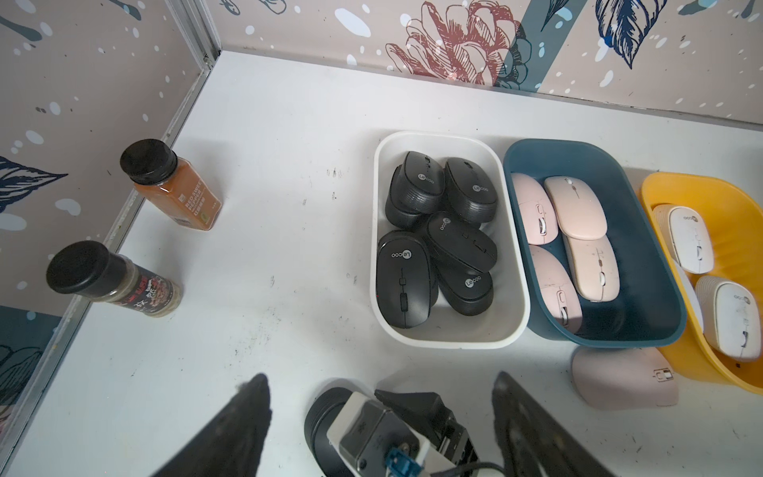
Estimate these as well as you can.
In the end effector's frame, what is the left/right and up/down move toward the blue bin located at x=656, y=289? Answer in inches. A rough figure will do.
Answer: right 12 in / down 4 in
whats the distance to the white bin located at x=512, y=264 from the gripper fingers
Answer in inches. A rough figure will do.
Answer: approximately 10 in
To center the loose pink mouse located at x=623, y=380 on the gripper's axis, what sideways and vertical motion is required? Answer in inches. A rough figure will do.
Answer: right 10 in / down 6 in
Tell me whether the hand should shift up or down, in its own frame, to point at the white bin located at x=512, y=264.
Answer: down
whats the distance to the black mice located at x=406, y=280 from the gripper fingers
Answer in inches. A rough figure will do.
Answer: approximately 7 in
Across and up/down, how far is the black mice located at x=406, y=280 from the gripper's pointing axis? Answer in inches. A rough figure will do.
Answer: right 1 in / down 3 in
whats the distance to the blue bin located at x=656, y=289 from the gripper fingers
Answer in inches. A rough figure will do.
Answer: approximately 15 in
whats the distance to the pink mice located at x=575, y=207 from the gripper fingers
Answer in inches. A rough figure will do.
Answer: approximately 15 in
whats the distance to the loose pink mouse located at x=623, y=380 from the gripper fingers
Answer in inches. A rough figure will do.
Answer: approximately 13 in
